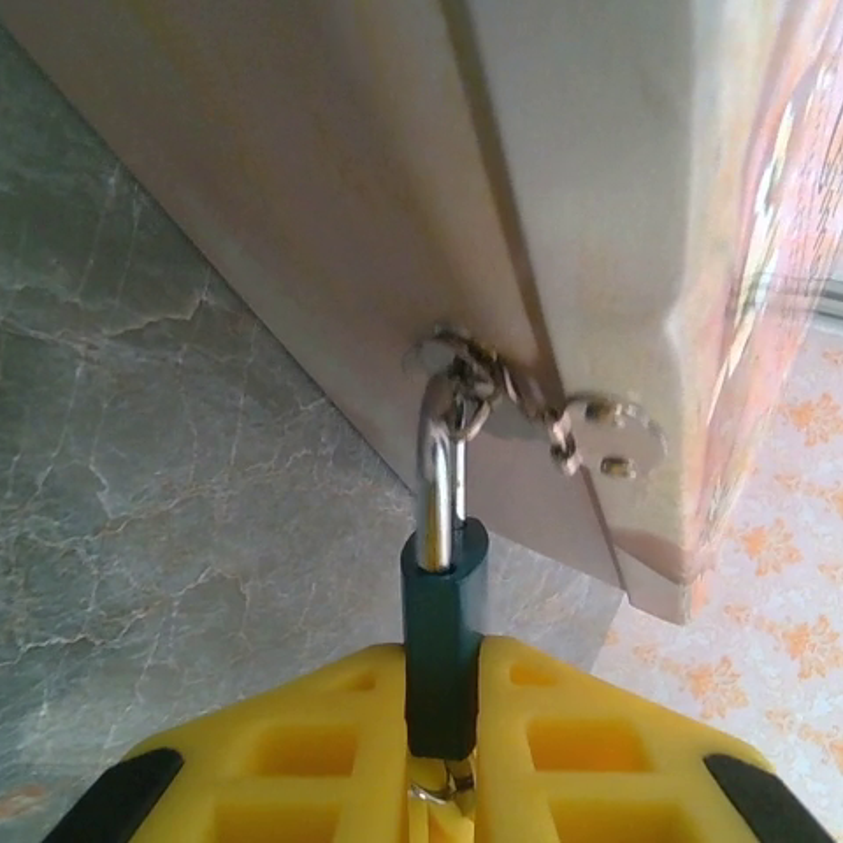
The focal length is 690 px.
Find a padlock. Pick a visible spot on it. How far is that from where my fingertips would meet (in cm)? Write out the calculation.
Where the fingertips would meet: at (439, 678), depth ~ 9.4 cm
Padlock: at (445, 554), depth ~ 8.3 cm
Forward = object depth - fingertip depth = 8.3 - 9.4 = -1.1 cm
Right of the fingertips ~ 0.1 cm
Down from the fingertips ~ -1.9 cm
Straight-line distance = sqrt(forward**2 + right**2 + down**2) = sqrt((-1.1)**2 + 0.1**2 + (-1.9)**2) = 2.2 cm
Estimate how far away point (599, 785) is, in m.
0.059
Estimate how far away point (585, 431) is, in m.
0.082
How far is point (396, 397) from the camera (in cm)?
12.6
